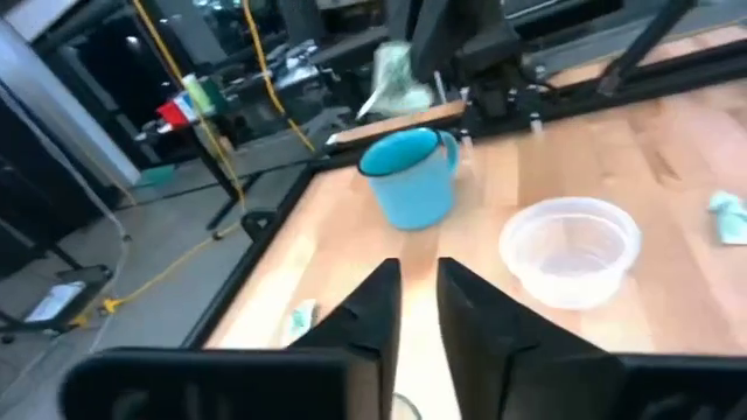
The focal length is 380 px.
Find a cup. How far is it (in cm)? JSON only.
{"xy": [409, 200], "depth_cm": 46.0}
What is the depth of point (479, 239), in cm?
43.6
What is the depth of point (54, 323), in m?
2.349
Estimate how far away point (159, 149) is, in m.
4.495
